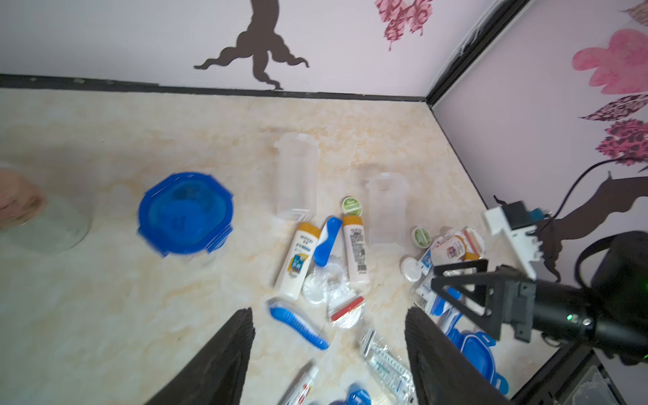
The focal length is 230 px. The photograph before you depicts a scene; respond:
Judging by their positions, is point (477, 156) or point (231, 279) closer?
point (231, 279)

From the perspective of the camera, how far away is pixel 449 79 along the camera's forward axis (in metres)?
0.758

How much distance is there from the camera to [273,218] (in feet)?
1.376

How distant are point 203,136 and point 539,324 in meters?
0.566

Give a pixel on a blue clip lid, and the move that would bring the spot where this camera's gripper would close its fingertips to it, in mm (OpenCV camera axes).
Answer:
[185,212], offset (-146, -33, 139)

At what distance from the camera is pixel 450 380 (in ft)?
0.209

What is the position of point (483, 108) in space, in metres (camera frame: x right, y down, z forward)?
(0.483, -0.248, 0.696)

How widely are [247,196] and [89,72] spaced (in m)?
0.352

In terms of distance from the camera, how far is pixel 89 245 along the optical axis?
30.8cm

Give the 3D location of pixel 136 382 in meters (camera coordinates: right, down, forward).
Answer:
(-0.229, 0.212, 0.272)

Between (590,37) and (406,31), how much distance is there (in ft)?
1.279

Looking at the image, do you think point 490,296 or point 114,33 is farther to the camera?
point 114,33

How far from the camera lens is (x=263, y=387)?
31.1 cm

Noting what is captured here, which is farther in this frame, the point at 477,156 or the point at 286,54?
the point at 477,156

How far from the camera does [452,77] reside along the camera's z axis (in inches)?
29.47

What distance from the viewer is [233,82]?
1.726 feet

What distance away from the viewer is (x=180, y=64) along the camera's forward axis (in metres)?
0.454

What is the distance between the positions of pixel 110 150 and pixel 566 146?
95.3cm
